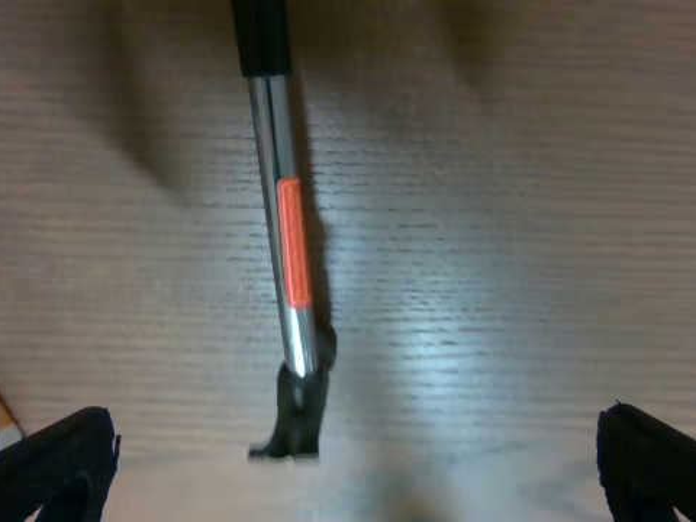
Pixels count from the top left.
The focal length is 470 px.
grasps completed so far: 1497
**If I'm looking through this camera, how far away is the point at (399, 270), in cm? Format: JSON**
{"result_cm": 16}

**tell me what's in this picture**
a tool with a shiny metal shaft, a black grip and a reddish-orange patch lies on a wood-grain surface, with dark fingertips at the lower corners.

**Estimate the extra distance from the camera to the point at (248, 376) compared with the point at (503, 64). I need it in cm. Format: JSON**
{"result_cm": 5}

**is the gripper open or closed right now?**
the gripper is open, with its two black fingers wide apart.

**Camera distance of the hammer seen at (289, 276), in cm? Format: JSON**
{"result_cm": 12}

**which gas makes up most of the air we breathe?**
nitrogen makes up most of the air, at about 78 percent.

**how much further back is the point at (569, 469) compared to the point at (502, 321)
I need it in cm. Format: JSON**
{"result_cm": 4}

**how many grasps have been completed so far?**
1497 grasps have been completed so far.

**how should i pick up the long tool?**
grip it firmly across the shaft

